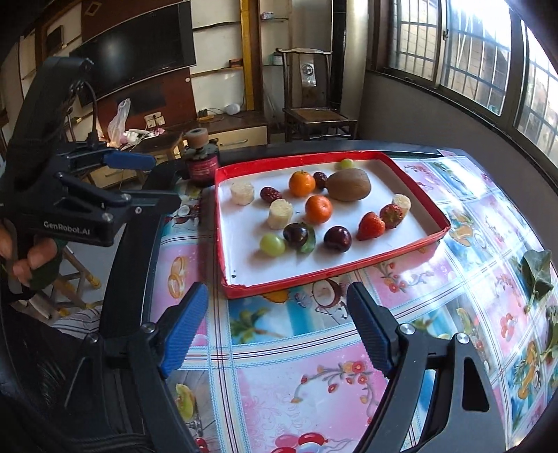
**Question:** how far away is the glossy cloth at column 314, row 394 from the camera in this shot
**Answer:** 13.4 centimeters

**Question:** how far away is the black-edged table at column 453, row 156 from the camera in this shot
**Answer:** 41.0 centimeters

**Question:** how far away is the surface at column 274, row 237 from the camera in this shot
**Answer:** 21.7 centimeters

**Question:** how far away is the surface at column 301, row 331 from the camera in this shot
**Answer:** 17.4 centimeters

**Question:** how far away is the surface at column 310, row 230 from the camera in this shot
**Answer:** 23.6 centimeters

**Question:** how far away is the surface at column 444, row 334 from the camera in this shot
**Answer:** 15.1 centimeters

